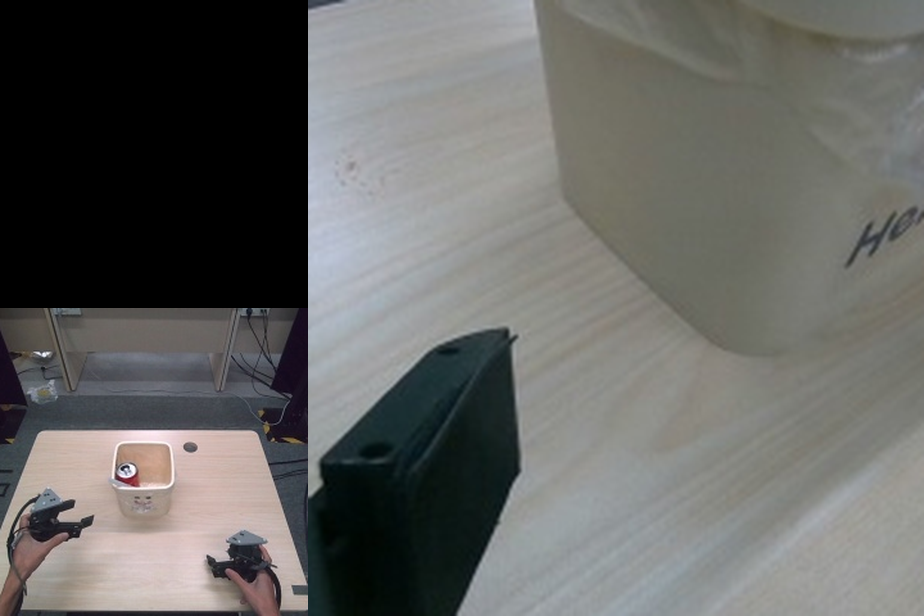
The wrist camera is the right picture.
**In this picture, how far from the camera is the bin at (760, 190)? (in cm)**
18.9cm

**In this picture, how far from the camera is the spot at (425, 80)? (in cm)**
37.1cm

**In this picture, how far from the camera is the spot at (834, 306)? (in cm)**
24.4cm

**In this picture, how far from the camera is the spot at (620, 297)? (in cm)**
26.8cm

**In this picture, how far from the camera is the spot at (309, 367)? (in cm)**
24.6cm

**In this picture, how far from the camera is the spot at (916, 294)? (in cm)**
27.0cm

